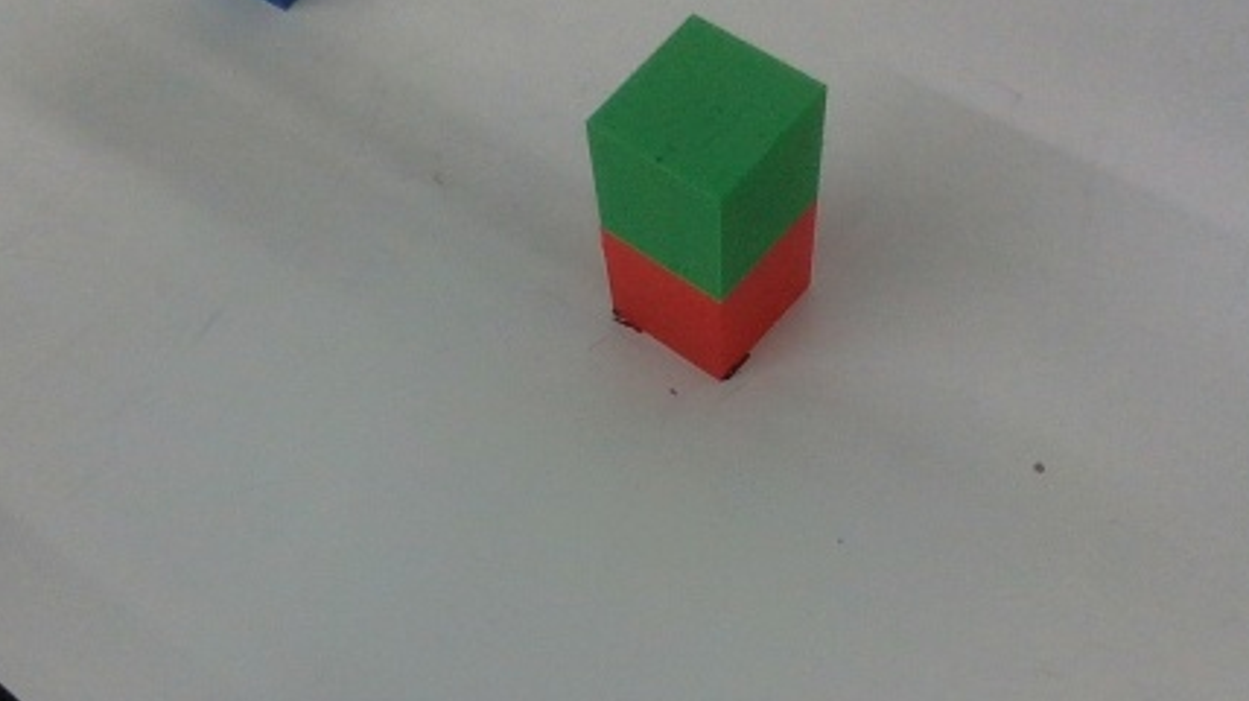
How wide is the green cube near (704, 132) where the fingers would close on it? No need to be exact.
7 cm

